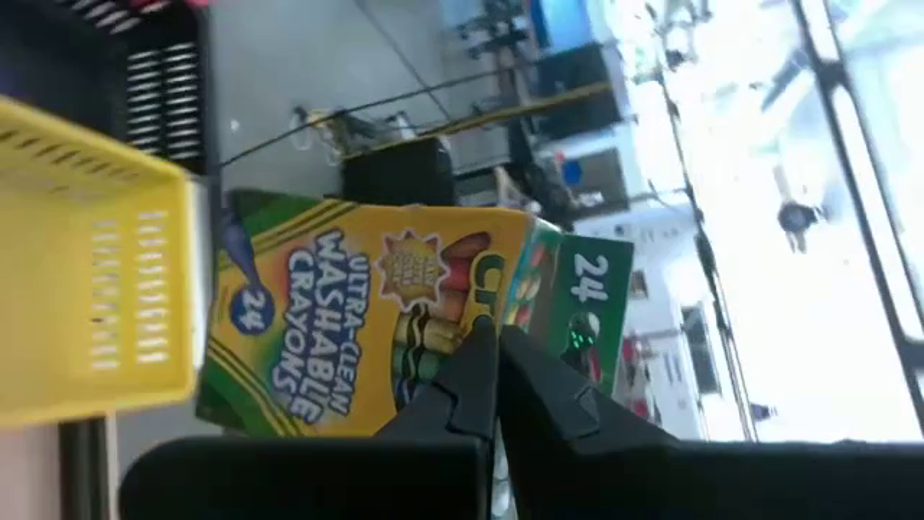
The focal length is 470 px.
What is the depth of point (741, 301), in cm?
329.9
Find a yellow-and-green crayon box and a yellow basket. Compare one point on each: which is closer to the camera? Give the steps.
Yellow-and-green crayon box: pixel (357, 286), depth: about 12.3 cm
Yellow basket: pixel (94, 197), depth: about 23.3 cm
Compare the depths: 12.3 < 23.3
Closer: yellow-and-green crayon box
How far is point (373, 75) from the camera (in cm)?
313.9
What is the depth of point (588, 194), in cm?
358.4
